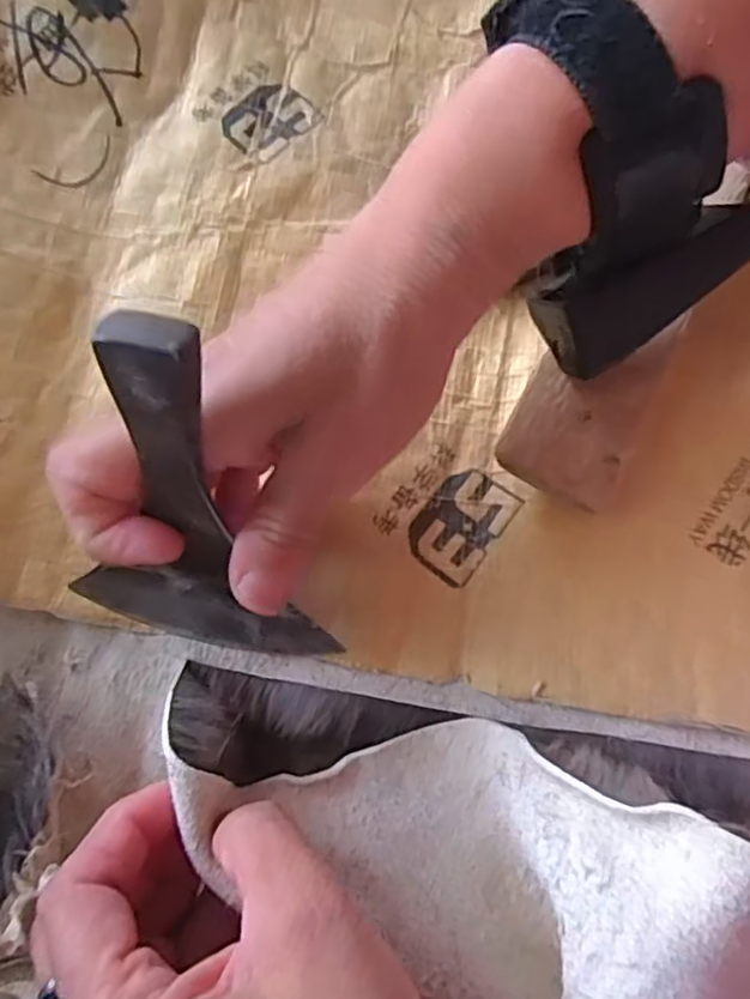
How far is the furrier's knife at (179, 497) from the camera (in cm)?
21.0
